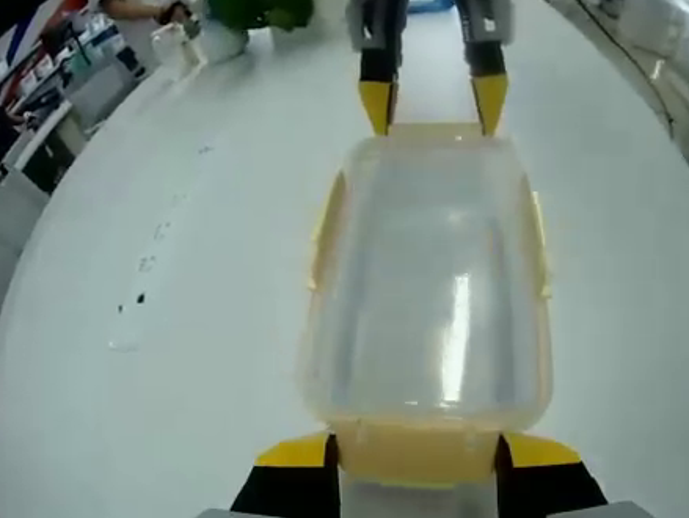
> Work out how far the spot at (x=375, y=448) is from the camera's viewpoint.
The spot at (x=375, y=448) sits about 103mm away.
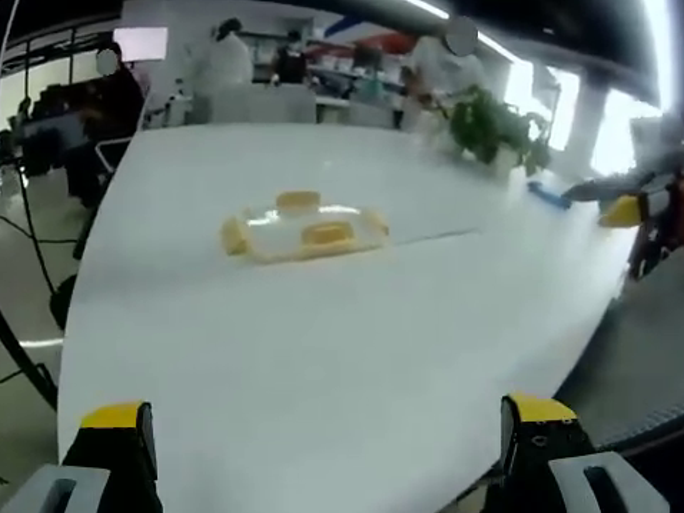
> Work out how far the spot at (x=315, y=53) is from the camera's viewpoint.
The spot at (x=315, y=53) sits about 4514mm away.
